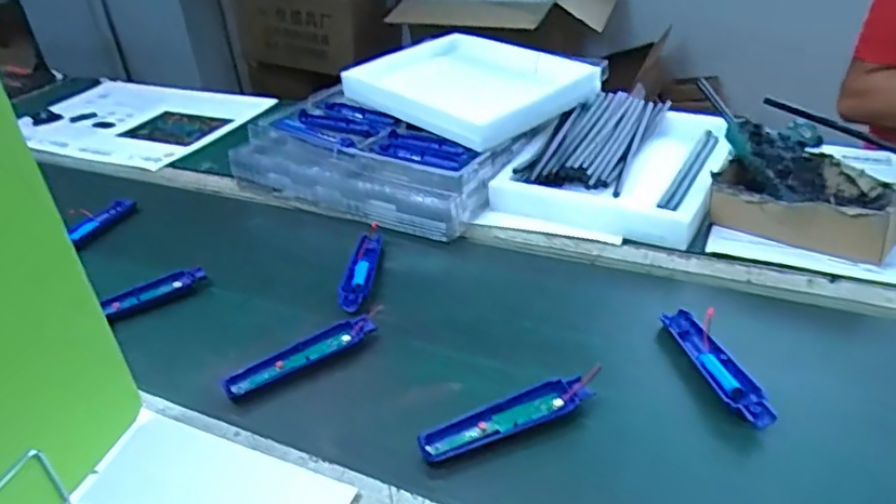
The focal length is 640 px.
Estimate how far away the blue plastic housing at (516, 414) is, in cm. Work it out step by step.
Opposite edges: (420, 451), (587, 387)
Real size ≈ 16.8 cm
Apparent size = √((587 − 420)² + (451 − 387)²) = 179 px
Distance from the camera = focal length × real size ÷ apparent size = 640 × 16.8 ÷ 179 = 60.1 cm
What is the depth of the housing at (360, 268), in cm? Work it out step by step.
Opposite edges: (376, 232), (347, 313)
Real size ≈ 11.2 cm
Apparent size = √((376 − 347)² + (313 − 232)²) = 86 px
Distance from the camera = focal length × real size ÷ apparent size = 640 × 11.2 ÷ 86 = 83.3 cm
